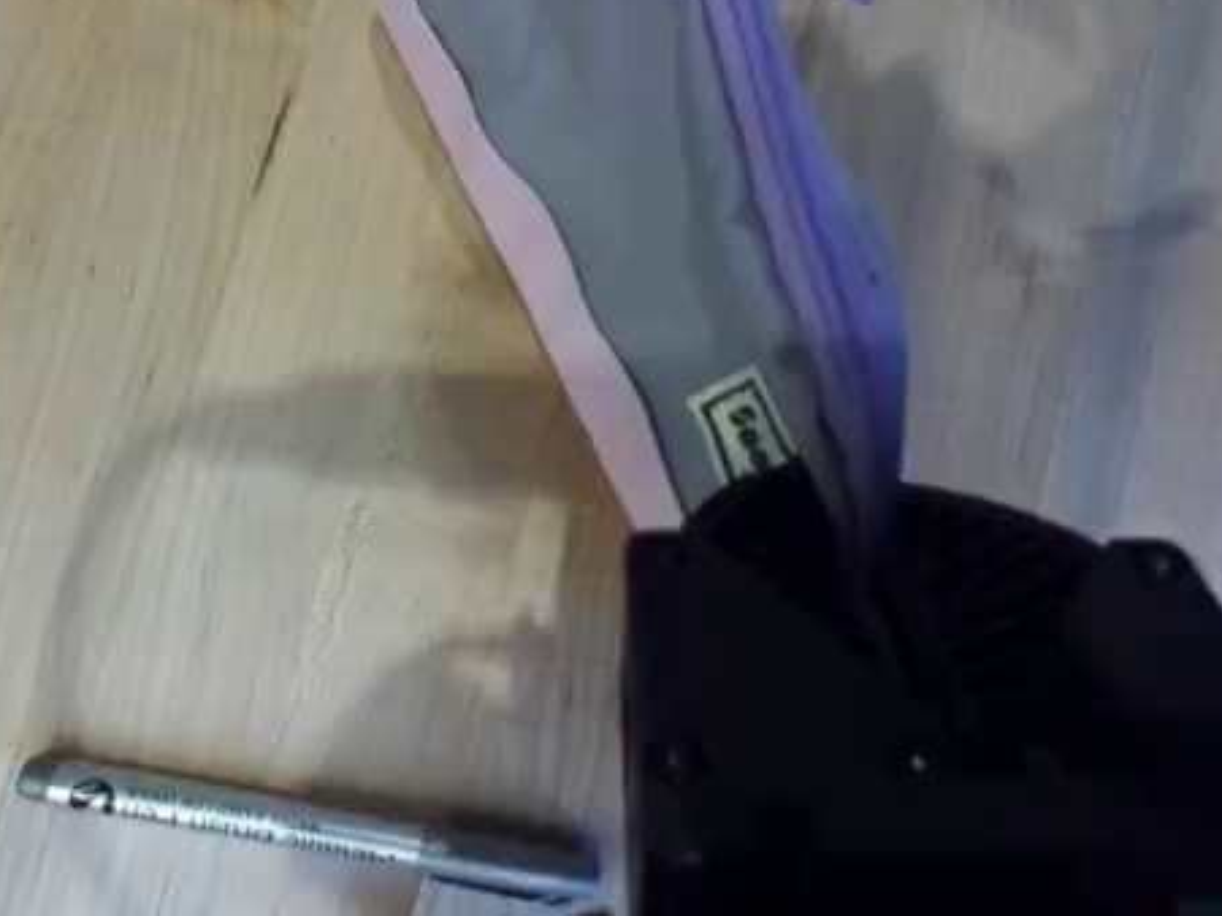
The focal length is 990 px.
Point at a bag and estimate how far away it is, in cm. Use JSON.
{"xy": [689, 247], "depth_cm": 18.9}
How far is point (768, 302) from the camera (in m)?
0.180
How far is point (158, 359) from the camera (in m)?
0.257
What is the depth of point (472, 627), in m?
0.257
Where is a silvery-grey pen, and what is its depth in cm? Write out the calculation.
Pixel: (527, 871)
Opposite edges: (16, 780), (596, 879)
Size in pixels = √((596 - 16)² + (879 - 780)²) = 588 px
Real size ≈ 14.2 cm
Distance = focal length × real size / size in pixels = 990 × 14.2 / 588 = 23.9 cm
